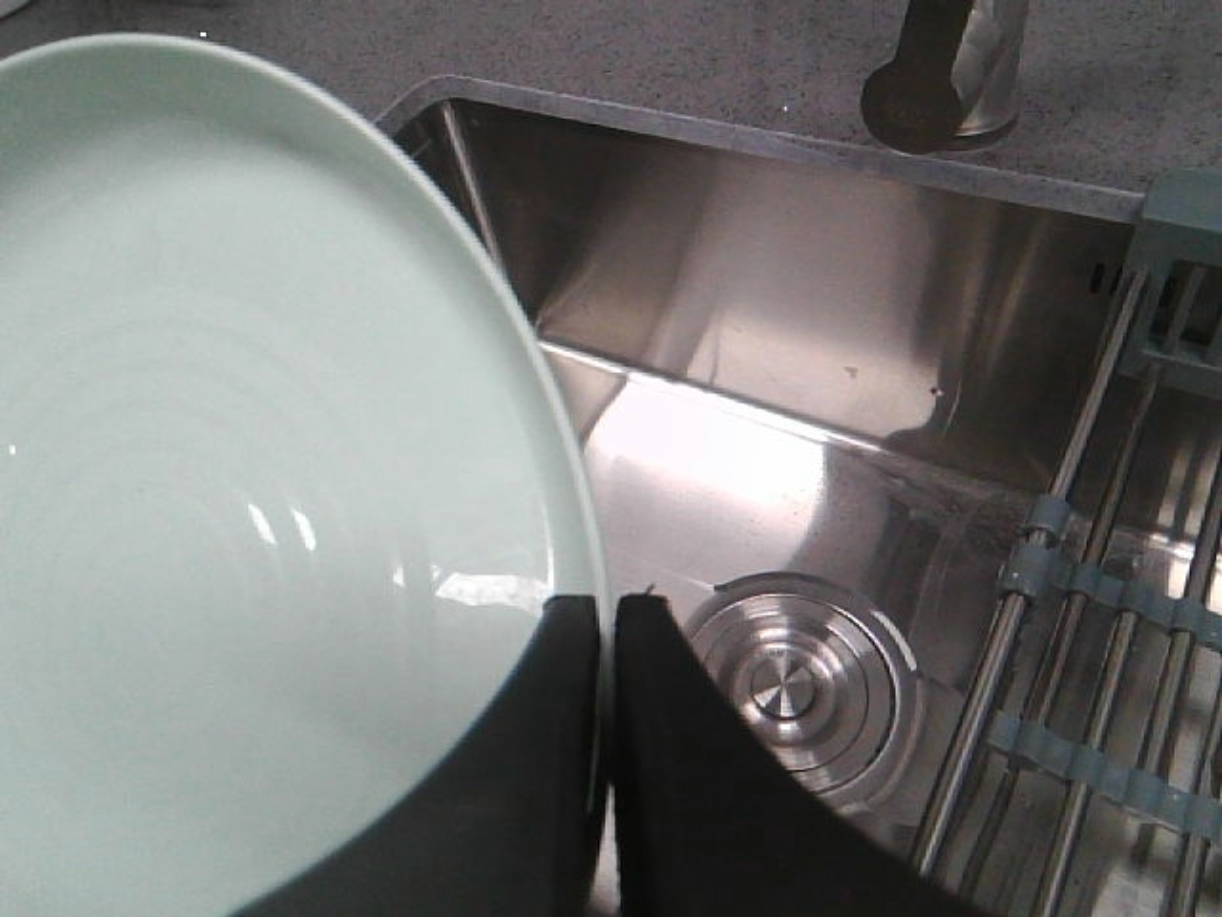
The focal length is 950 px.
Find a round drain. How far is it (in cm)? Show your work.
Location: (802, 679)
Endpoints: (738, 579), (904, 771)
Apparent size = √((904 − 738)² + (771 − 579)²) = 254 px
Physical size ≈ 13.0 cm
Depth = focal length × physical size / apparent size = 950 × 13.0 / 254 = 48.6 cm
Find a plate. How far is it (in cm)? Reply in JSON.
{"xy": [251, 518], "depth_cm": 15.5}
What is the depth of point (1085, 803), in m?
0.28
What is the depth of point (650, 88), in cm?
50.4
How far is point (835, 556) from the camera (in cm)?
53.3
